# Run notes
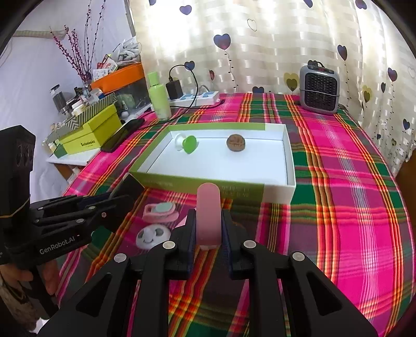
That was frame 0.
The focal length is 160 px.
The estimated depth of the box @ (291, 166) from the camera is 7.3 in.
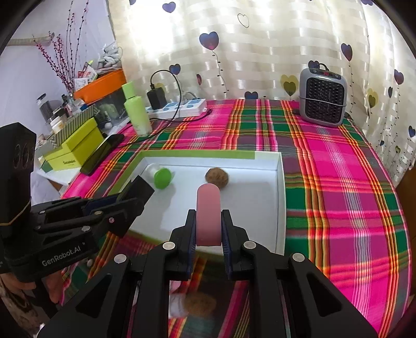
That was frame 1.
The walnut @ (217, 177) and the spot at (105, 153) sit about 13.0 in from each other.
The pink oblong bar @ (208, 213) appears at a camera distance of 4.3 in.
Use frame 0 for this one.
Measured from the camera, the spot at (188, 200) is 8.6 in away.
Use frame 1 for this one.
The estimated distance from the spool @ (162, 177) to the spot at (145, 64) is 20.6 in.
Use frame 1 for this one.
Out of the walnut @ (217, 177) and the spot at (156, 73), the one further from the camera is the spot at (156, 73).
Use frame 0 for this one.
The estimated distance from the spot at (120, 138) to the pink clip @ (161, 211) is 12.6 in.
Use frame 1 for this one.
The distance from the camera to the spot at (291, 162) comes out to 9.2 in.
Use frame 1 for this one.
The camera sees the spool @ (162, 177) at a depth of 9.4 in.
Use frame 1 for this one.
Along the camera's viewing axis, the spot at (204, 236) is 4.0 in out.
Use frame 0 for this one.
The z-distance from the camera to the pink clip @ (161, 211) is 7.4 in.
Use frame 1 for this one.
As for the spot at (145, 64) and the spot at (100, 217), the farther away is the spot at (145, 64).
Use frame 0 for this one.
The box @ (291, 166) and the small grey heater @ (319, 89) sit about 11.7 in from each other.
